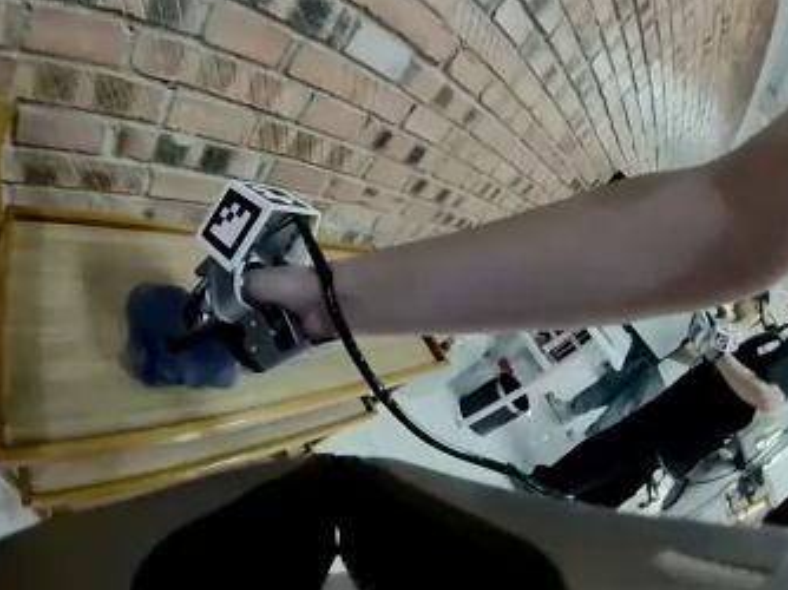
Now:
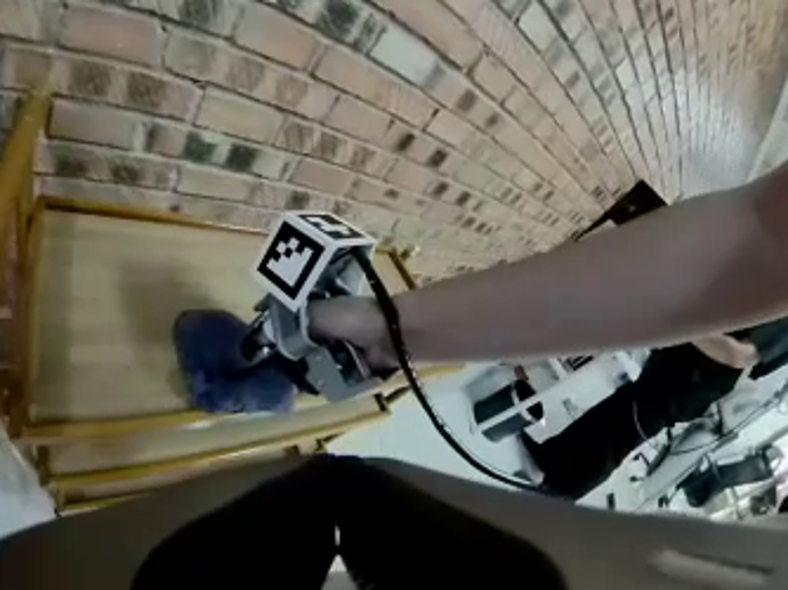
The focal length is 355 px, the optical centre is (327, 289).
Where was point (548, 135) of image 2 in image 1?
[526, 129]
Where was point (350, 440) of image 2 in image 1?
[340, 442]
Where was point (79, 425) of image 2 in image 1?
[57, 445]
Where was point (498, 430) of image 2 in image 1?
[486, 424]
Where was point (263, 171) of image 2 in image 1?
[238, 172]
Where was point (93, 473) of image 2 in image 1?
[78, 489]
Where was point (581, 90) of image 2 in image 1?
[558, 84]
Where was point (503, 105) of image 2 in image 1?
[480, 99]
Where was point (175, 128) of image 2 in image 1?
[146, 131]
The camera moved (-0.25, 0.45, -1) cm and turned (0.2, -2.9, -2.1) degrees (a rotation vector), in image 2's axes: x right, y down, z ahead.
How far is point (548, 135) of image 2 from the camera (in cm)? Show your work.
Match in image 1: (526, 129)
Lens distortion: too large to triangulate
Depth by eye ≈ 72.8 cm
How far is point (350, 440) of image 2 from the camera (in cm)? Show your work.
Match in image 1: (340, 442)
Lens distortion: small
With the camera's turn undone = (340, 442) rotated by (-0.2, 2.9, 2.1) degrees = (352, 445)
Shift in y = 445 - 440 = 5 px, too small to triangulate
Depth by eye ≈ 120.1 cm
